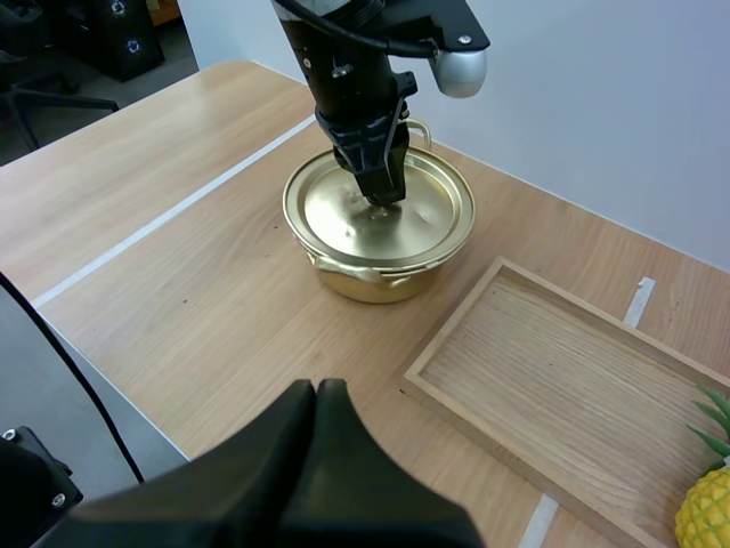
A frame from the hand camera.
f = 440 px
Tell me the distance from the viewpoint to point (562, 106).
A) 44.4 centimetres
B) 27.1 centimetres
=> A)
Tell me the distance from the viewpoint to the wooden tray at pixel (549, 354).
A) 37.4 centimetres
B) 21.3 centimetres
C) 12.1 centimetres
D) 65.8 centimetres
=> A)
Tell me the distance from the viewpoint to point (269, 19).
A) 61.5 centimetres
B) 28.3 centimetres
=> A)
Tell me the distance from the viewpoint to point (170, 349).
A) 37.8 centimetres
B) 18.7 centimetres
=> A)
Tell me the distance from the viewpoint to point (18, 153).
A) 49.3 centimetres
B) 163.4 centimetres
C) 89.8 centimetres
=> B)
